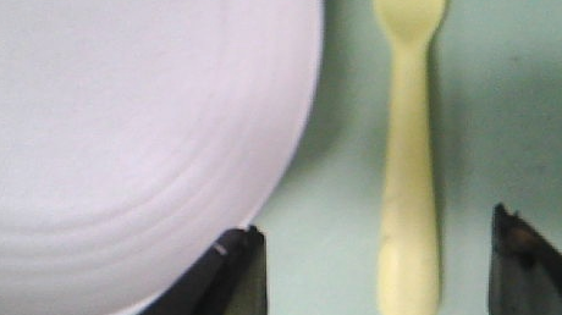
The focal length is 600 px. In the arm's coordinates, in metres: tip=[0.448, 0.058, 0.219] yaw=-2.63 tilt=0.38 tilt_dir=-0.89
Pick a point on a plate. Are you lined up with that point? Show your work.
Plate: at (124, 70)
Going straight down, the gripper lands at: (394, 200)
Offset right in the picture ~ -0.096 m
Offset up in the picture ~ 0.048 m
Picture right, in the arm's axes = (cos(yaw), sin(yaw)) = (cos(-2.63), sin(-2.63)) = (-0.872, -0.490)
Picture up, in the arm's axes = (-sin(yaw), cos(yaw)) = (0.490, -0.872)
Move = offset right * picture right + offset up * picture up = -0.096 * (-0.872, -0.490) + 0.048 * (0.490, -0.872) = (0.107, 0.005) m
New position = tip + move = (0.448, 0.058) + (0.107, 0.005) = (0.555, 0.063) m
Length of the move = sqrt(0.107**2 + 0.005**2) = 0.107 m
Lined up (within 0.02 m)? 0.107 >= 0.02, so no
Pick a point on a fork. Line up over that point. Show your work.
Fork: at (409, 106)
Going straight down, the gripper lands at: (394, 200)
Offset right in the picture ~ 0.006 m
Offset up in the picture ~ 0.033 m
Picture right, in the arm's axes = (cos(yaw), sin(yaw)) = (cos(-2.63), sin(-2.63)) = (-0.872, -0.490)
Picture up, in the arm's axes = (-sin(yaw), cos(yaw)) = (0.490, -0.872)
Move = offset right * picture right + offset up * picture up = 0.006 * (-0.872, -0.490) + 0.033 * (0.490, -0.872) = (0.011, -0.032) m
New position = tip + move = (0.448, 0.058) + (0.011, -0.032) = (0.459, 0.026) m
Length of the move = sqrt(0.011**2 + (-0.032)**2) = 0.034 m
Lined up to begin with (within 0.02 m)? 0.034 >= 0.02, so no
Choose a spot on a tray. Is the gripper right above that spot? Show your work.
Tray: at (525, 9)
Going straight down, the gripper lands at: (394, 200)
Offset right in the picture ~ 0.048 m
Offset up in the picture ~ 0.066 m
Picture right, in the arm's axes = (cos(yaw), sin(yaw)) = (cos(-2.63), sin(-2.63)) = (-0.872, -0.490)
Picture up, in the arm's axes = (-sin(yaw), cos(yaw)) = (0.490, -0.872)
Move = offset right * picture right + offset up * picture up = 0.048 * (-0.872, -0.490) + 0.066 * (0.490, -0.872) = (-0.010, -0.081) m
New position = tip + move = (0.448, 0.058) + (-0.010, -0.081) = (0.438, -0.023) m
Length of the move = sqrt((-0.010)**2 + (-0.081)**2) = 0.082 m
Lined up (within 0.02 m)? 0.082 >= 0.02, so no
